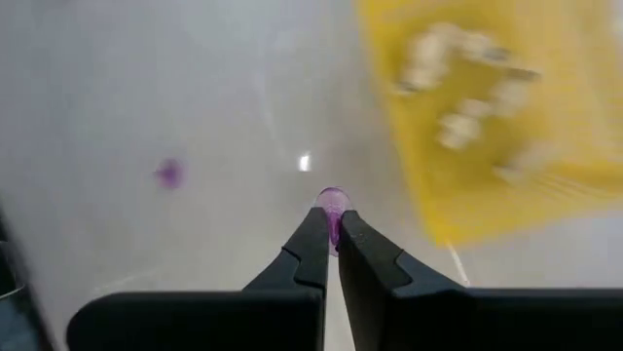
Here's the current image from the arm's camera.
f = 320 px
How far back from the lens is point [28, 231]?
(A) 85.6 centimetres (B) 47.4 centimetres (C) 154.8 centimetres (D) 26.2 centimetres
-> D
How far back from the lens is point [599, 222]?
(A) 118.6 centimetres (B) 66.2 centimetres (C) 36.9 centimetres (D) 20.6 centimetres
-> D
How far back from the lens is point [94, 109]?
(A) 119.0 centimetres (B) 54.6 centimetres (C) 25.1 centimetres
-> C
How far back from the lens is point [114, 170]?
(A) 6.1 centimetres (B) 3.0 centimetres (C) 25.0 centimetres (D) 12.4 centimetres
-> C
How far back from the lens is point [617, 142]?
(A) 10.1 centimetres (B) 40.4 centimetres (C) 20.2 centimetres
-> C
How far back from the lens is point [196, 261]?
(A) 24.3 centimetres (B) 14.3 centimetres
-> A
